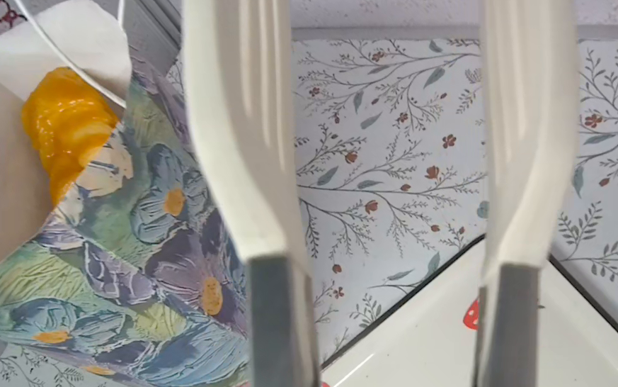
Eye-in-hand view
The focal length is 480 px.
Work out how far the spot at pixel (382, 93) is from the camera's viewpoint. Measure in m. about 0.60 metres
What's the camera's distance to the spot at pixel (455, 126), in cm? about 52 centimetres
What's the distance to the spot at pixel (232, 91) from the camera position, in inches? about 3 inches
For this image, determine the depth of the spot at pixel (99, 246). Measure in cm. about 29 centimetres
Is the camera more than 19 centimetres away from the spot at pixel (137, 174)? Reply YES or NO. YES
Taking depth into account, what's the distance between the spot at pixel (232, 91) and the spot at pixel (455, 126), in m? about 0.48 metres
